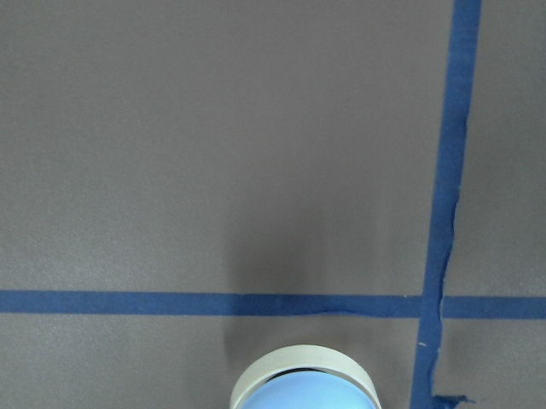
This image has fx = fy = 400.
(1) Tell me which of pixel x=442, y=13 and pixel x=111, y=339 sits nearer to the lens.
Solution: Pixel x=442, y=13.
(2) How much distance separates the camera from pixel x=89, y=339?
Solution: About 17.7 cm.
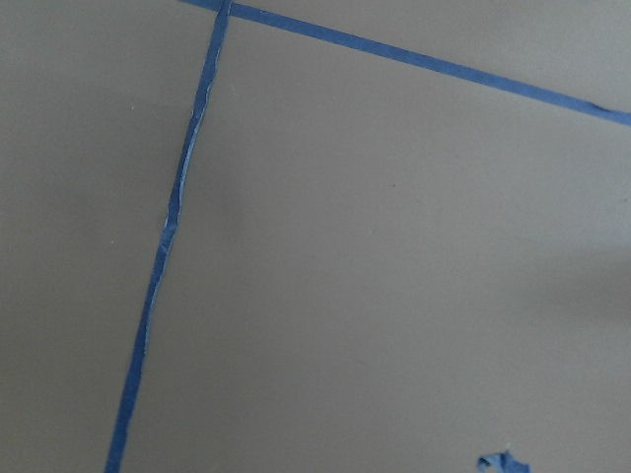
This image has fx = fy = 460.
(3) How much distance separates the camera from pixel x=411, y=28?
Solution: About 34.7 cm.
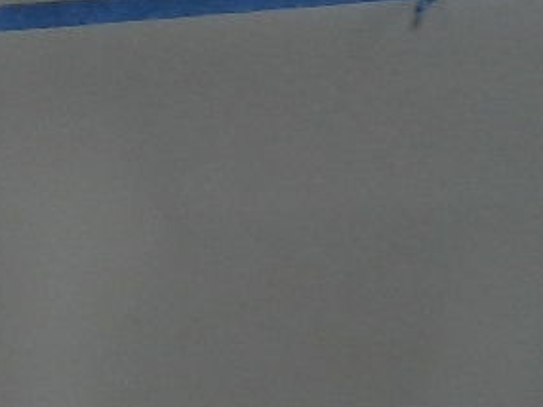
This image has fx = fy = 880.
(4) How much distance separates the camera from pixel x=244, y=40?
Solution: About 32.5 cm.
